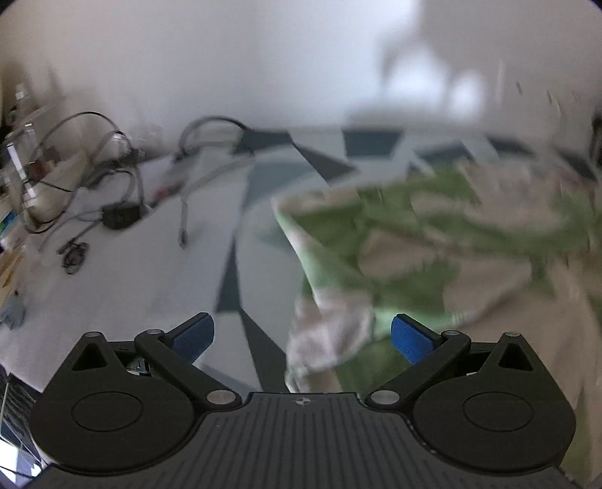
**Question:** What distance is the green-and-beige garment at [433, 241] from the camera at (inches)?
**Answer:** The green-and-beige garment at [433, 241] sits about 9.7 inches away.

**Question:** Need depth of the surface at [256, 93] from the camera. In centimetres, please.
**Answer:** I'd estimate 45.0 centimetres.

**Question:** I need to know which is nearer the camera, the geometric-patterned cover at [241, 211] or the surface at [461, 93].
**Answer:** That's the geometric-patterned cover at [241, 211].

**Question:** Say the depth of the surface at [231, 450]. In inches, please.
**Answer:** Roughly 1.7 inches.

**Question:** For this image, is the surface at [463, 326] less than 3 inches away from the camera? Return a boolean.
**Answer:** false

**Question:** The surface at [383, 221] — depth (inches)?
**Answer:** It's roughly 10.7 inches from the lens.

